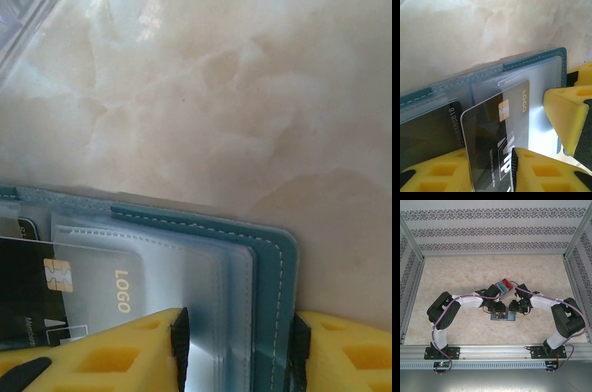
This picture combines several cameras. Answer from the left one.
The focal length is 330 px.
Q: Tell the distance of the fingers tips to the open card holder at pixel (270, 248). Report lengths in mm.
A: 27 mm
